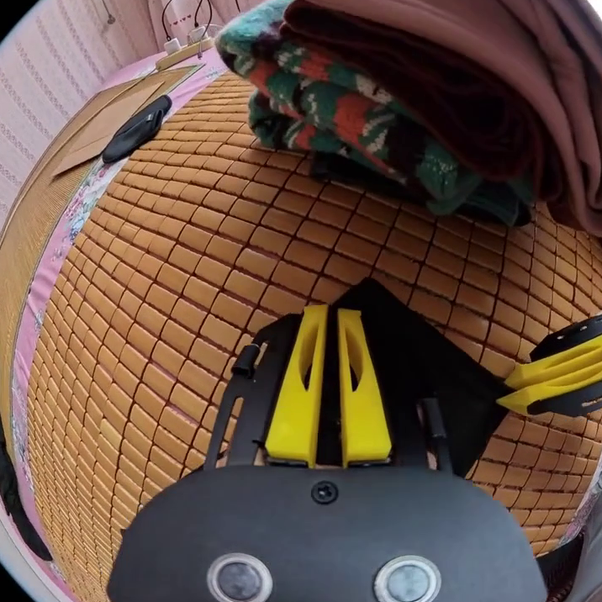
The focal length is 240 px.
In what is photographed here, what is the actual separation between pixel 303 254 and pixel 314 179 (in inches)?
3.66

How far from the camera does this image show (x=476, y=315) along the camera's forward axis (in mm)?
181

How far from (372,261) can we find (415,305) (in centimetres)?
5.7

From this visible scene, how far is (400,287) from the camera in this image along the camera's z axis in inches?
7.89

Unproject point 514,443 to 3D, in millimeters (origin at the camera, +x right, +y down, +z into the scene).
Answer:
(201, 139, 141)

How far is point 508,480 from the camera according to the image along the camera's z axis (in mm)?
131

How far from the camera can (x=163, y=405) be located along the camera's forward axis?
206 millimetres

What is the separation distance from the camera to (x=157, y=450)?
0.20m

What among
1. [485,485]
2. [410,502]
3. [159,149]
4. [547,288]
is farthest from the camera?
[159,149]

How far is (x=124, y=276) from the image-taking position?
25.4 cm

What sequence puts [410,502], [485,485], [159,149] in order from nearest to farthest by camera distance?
[410,502] → [485,485] → [159,149]

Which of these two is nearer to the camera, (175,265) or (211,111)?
(175,265)

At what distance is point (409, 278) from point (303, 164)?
177mm

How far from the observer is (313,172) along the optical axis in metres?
0.23

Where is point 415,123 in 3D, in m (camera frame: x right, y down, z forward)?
(0.076, -0.128, 0.127)

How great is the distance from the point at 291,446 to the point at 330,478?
17 millimetres

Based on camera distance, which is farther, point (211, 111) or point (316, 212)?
point (211, 111)

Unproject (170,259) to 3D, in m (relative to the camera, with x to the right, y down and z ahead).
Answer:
(-0.148, -0.046, 0.246)

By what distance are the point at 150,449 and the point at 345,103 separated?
36.4 centimetres

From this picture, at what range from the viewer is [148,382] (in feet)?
0.70

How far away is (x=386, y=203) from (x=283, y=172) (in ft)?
0.40

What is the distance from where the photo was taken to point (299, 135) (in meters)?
0.23

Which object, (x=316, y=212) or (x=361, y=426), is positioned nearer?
(x=361, y=426)
